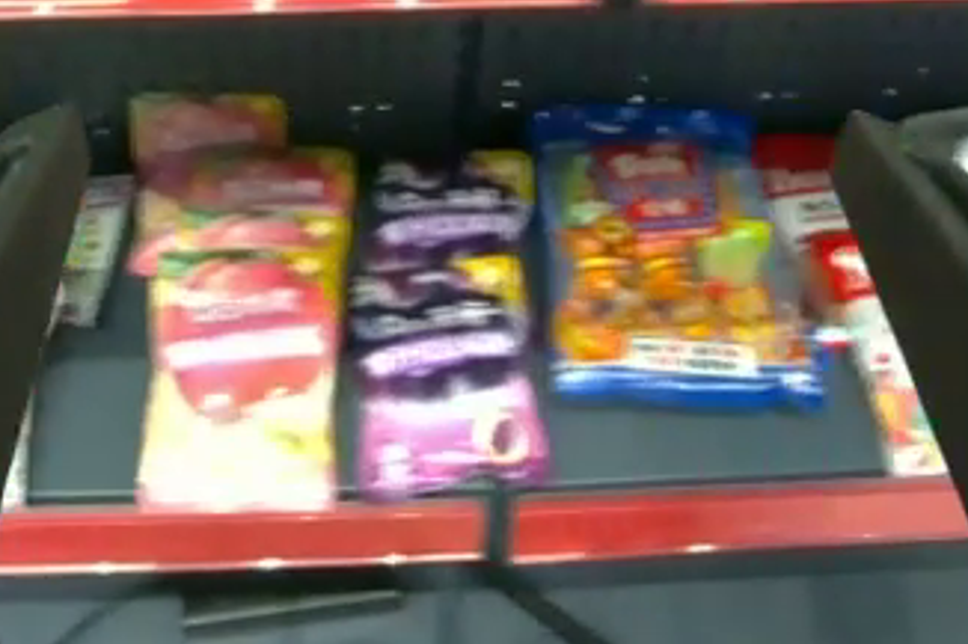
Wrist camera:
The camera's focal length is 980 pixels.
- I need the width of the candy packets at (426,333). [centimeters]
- About 11.6 cm
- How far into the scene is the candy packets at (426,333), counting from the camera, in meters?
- About 0.622 m
